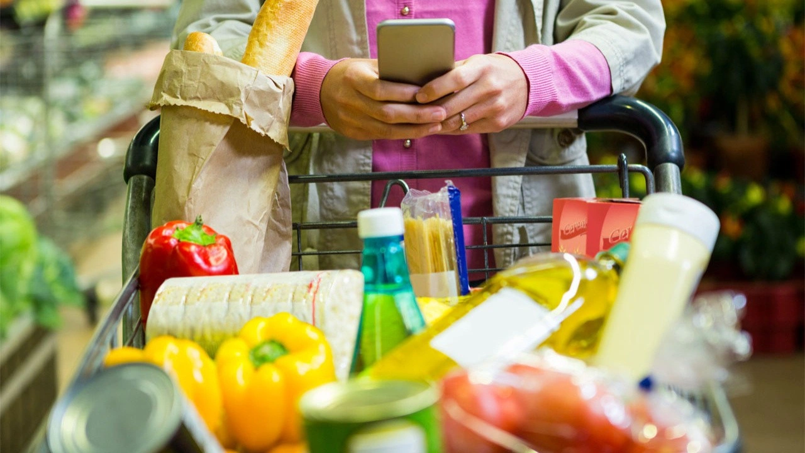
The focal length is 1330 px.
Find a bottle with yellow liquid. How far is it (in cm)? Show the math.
Location: (515, 318)
Edges: (361, 375), (624, 262)
Span in pixels = √((624 − 361)² + (375 − 262)²) = 286 px
True span ≈ 20.7 cm
Depth = focal length × true span ÷ span in pixels = 1330 × 20.7 ÷ 286 = 96.3 cm
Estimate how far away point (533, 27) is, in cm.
145.4
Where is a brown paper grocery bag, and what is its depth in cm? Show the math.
Location: (226, 155)
Edges: (193, 51), (259, 272)
Span in pixels = √((259 − 193)² + (272 − 51)²) = 231 px
True span ≈ 20.8 cm
Depth = focal length × true span ÷ span in pixels = 1330 × 20.8 ÷ 231 = 119.8 cm
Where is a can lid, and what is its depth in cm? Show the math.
Location: (367, 400)
Edges: (299, 406), (438, 395)
Span in pixels = √((438 − 299)² + (406 − 395)²) = 139 px
True span ≈ 8.0 cm
Depth = focal length × true span ÷ span in pixels = 1330 × 8.0 ÷ 139 = 76.5 cm
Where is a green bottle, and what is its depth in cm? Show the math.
Location: (383, 289)
Edges: (382, 356), (385, 208)
Span in pixels = √((385 − 382)² + (356 − 208)²) = 148 px
True span ≈ 11.4 cm
Depth = focal length × true span ÷ span in pixels = 1330 × 11.4 ÷ 148 = 102.4 cm
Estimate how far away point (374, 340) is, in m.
1.021
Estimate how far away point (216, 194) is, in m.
1.210
